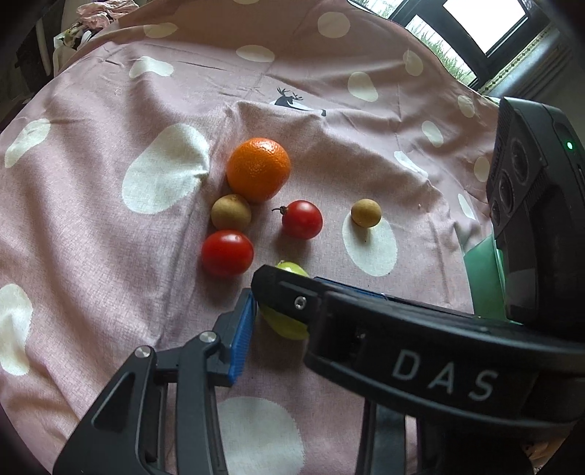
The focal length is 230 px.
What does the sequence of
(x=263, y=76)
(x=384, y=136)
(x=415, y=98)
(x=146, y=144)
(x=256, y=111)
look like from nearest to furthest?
(x=146, y=144) < (x=256, y=111) < (x=263, y=76) < (x=384, y=136) < (x=415, y=98)

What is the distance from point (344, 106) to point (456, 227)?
0.782ft

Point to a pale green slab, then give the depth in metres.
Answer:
[483,278], 0.181 metres

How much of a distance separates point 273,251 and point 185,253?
2.52 inches

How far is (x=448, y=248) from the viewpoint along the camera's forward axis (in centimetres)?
21.2

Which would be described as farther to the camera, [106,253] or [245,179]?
[245,179]

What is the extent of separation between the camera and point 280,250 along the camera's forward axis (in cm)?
15.8

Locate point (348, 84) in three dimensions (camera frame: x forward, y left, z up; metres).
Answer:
(0.308, -0.094, 0.265)

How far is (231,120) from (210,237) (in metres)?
0.097

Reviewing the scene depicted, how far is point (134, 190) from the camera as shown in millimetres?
114

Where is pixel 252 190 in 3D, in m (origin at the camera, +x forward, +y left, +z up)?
(0.141, 0.027, 0.032)

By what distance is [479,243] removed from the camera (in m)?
0.222

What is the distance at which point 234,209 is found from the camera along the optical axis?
0.131 metres

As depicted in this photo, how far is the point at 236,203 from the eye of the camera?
13.2 centimetres

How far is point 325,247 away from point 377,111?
0.282 m

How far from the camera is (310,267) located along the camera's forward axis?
0.533ft

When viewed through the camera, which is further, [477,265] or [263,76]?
[263,76]

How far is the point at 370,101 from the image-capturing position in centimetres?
32.1
